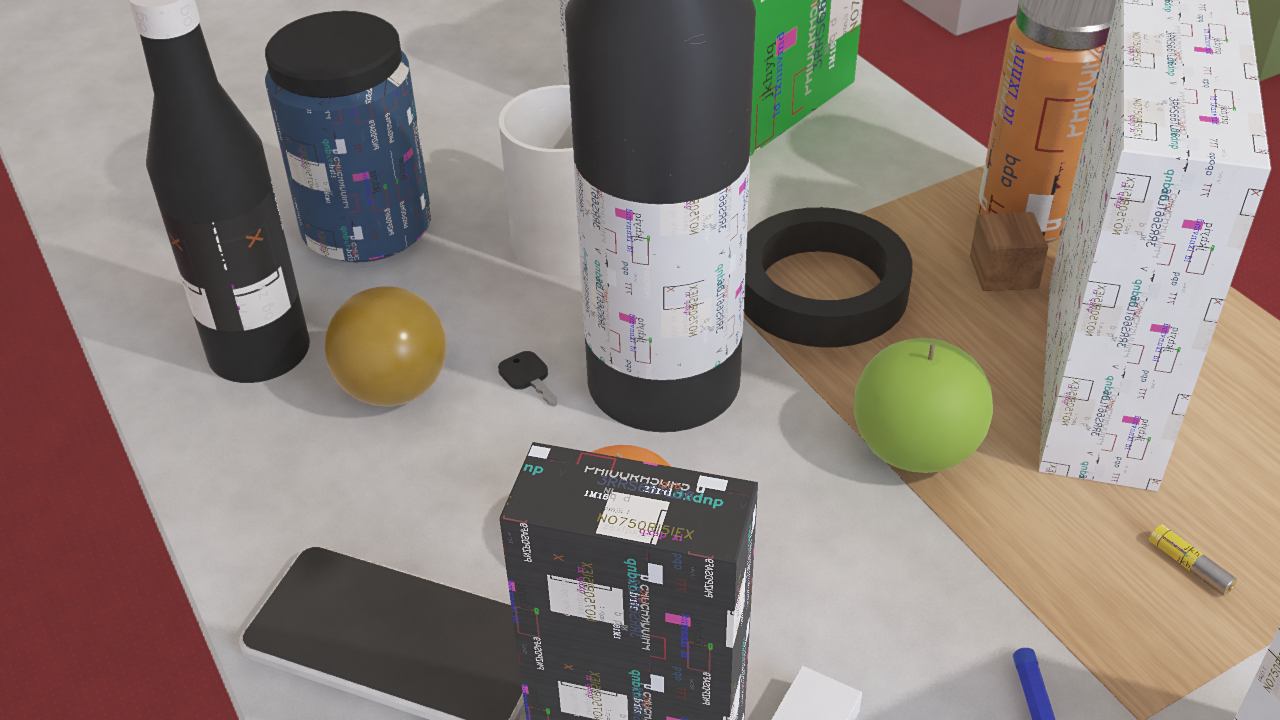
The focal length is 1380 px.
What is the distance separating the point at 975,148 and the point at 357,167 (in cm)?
42.4

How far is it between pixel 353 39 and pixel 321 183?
0.287 feet

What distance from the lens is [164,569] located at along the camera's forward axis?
5.634ft

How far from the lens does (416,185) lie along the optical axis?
34.00 inches

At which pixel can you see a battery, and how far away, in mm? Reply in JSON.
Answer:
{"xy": [1193, 560], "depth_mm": 677}

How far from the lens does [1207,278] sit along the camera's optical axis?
628 millimetres

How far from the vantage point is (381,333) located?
2.415ft

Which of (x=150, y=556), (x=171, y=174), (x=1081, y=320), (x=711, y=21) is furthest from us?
(x=150, y=556)

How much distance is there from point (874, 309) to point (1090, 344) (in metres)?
0.15

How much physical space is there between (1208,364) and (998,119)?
7.46 inches

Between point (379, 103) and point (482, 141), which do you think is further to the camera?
point (482, 141)

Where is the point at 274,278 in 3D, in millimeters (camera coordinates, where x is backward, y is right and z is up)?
(-763, -202, 45)

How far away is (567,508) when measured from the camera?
0.49m

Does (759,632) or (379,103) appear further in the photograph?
(379,103)

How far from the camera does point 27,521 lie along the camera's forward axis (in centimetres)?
178.0

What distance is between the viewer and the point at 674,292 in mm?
694

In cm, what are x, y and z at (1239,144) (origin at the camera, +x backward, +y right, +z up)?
(-59.7, 25.9, 9.3)

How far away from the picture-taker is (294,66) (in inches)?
31.21
